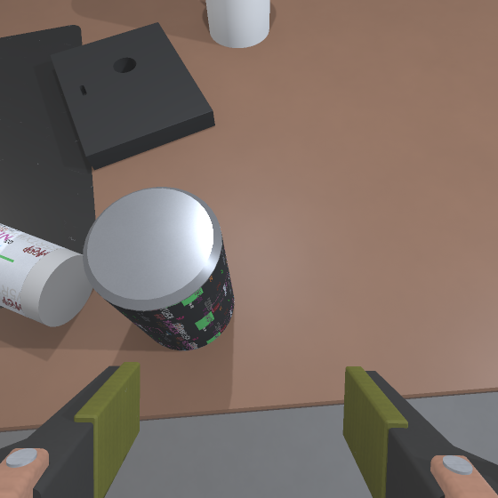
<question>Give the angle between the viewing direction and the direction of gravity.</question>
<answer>27 deg</answer>
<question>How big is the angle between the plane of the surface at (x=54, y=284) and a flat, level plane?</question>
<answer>90 deg</answer>
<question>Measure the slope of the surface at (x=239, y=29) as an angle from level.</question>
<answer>90 deg</answer>
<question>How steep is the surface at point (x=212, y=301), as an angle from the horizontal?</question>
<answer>90 deg</answer>
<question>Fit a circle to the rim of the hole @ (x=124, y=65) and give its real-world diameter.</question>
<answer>2.6cm</answer>
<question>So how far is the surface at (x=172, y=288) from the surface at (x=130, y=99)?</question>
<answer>27.1cm</answer>
